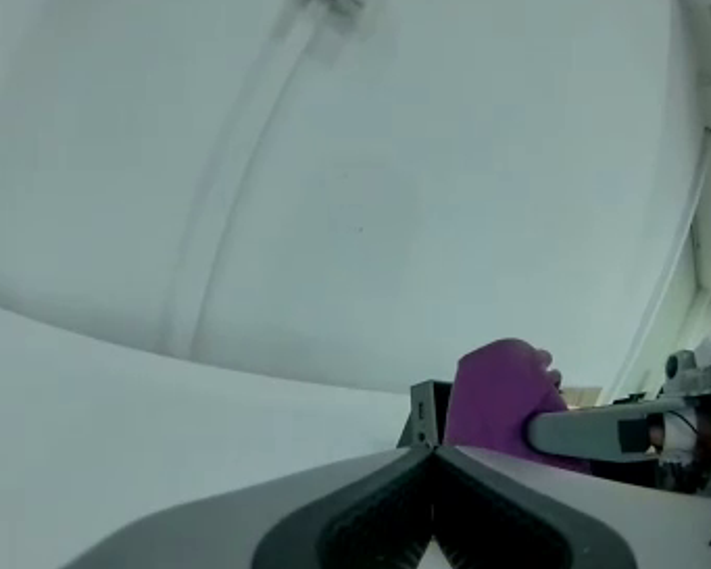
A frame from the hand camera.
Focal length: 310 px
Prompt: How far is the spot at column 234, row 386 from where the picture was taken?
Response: Roughly 0.338 m.

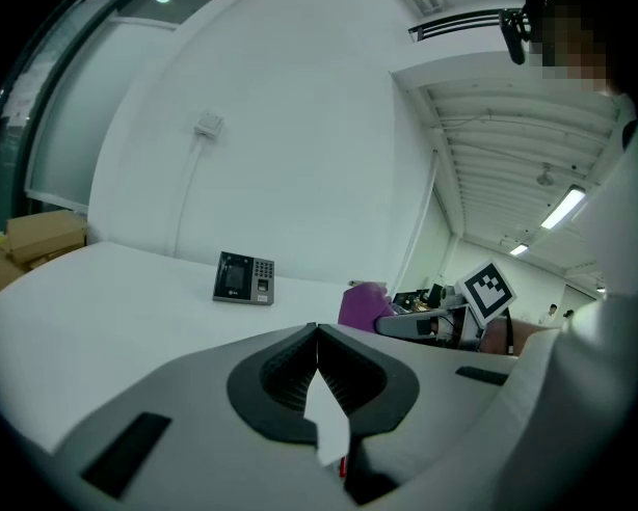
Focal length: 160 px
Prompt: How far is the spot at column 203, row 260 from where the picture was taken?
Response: Roughly 0.542 m.

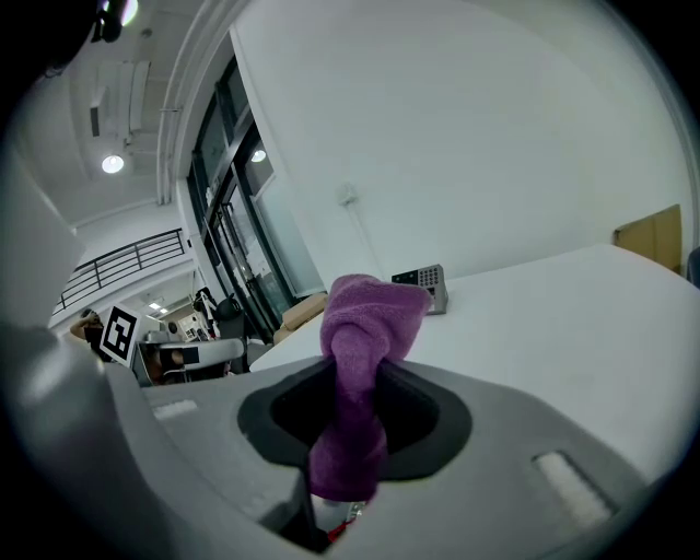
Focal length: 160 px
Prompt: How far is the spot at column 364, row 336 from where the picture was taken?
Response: Roughly 0.100 m.

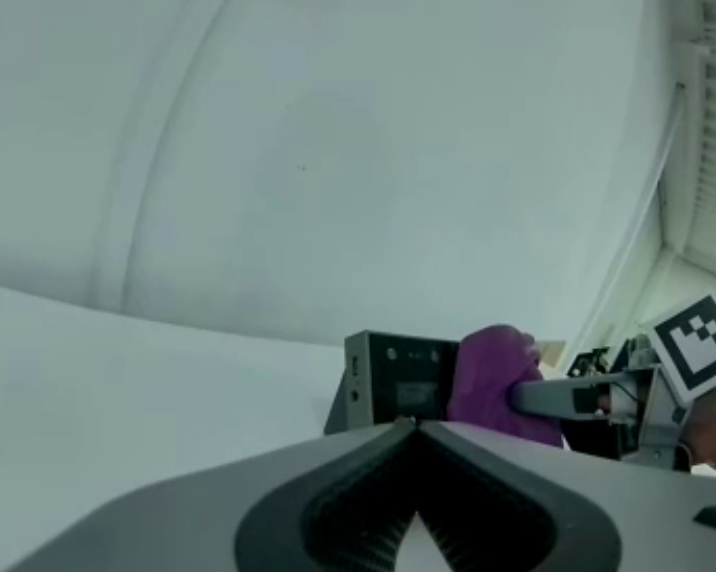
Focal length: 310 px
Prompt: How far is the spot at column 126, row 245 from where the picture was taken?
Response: Roughly 0.322 m.

